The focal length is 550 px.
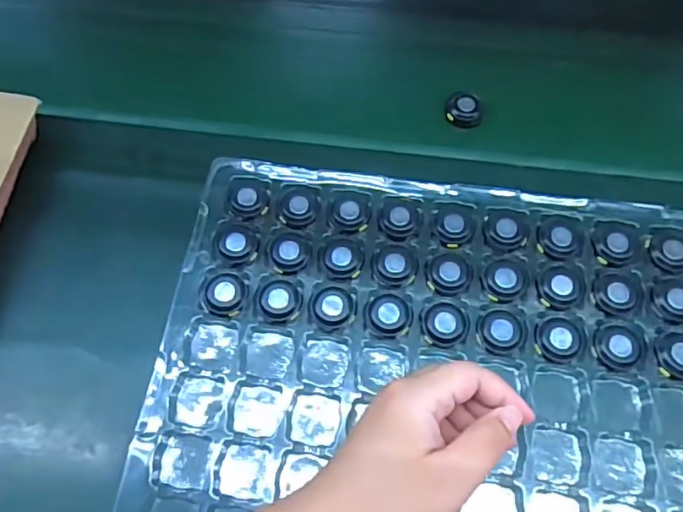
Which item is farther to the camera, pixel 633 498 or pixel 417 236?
pixel 417 236

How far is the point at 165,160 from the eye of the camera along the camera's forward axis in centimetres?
42.8

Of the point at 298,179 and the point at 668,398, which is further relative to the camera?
the point at 298,179

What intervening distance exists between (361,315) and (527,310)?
110 millimetres

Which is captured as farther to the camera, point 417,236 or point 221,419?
point 417,236

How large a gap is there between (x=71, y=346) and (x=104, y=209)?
10.2 centimetres

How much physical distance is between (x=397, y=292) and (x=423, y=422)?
123mm

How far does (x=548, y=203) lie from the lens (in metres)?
0.400

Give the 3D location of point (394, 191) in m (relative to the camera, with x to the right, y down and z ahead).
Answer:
(0.039, -0.047, 0.404)

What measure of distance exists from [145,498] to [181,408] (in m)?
0.055

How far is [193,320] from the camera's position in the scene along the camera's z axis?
367 millimetres

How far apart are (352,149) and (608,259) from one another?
20.7 centimetres

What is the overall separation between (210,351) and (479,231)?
8.04 inches

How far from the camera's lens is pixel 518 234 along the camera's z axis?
0.387m

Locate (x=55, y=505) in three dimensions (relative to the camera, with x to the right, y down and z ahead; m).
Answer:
(-0.186, 0.162, 0.358)

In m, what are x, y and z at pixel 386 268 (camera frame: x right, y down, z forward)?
(0.031, 0.008, 0.380)

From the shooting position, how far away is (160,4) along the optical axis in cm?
52.7

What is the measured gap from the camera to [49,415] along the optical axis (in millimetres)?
362

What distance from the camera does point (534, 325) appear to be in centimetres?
36.3

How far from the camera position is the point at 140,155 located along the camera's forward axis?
1.405 feet

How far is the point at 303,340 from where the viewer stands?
364 mm
